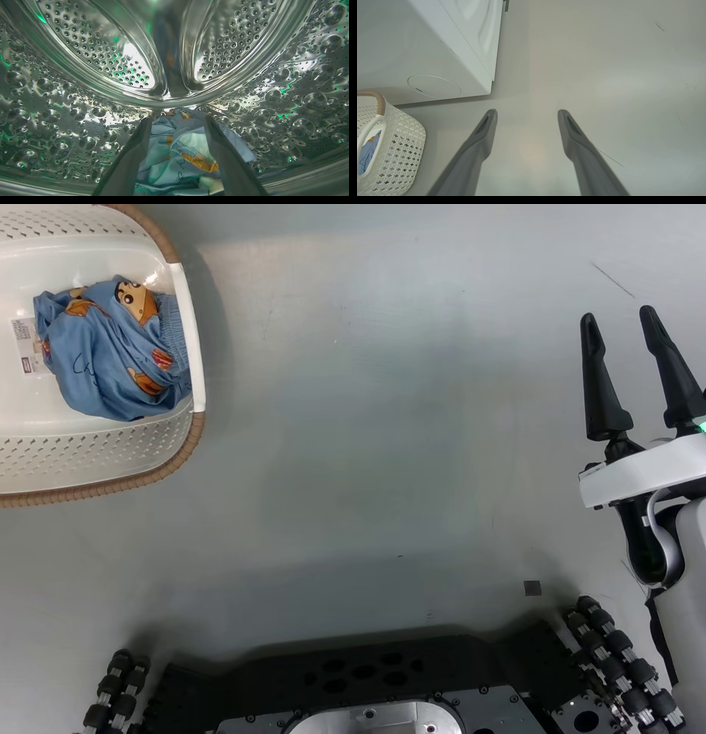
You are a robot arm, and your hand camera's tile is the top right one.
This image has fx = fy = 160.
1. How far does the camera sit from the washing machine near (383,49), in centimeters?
24.6
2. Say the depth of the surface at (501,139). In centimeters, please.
36.5
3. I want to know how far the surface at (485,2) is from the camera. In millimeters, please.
447
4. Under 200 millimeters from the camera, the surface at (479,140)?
yep
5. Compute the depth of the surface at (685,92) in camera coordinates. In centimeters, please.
35.1
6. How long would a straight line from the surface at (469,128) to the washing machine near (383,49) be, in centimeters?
23.9
